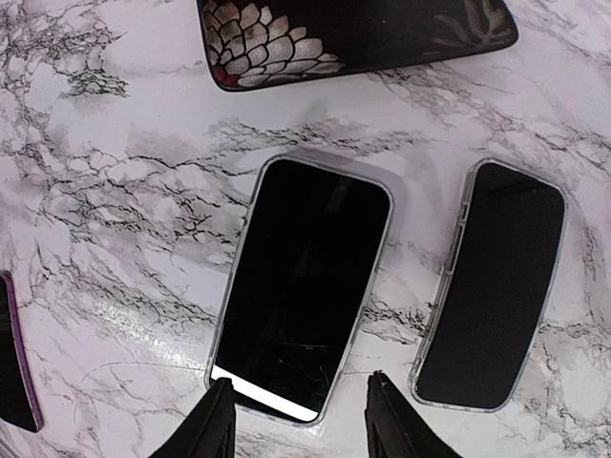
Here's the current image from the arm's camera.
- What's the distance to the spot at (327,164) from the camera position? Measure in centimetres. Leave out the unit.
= 18.4
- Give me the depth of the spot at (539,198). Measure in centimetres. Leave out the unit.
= 16.3
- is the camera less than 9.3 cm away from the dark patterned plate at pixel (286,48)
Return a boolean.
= False
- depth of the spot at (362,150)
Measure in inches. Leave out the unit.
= 7.2
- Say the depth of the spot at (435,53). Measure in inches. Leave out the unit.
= 6.2
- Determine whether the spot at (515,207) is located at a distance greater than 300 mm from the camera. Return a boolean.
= False
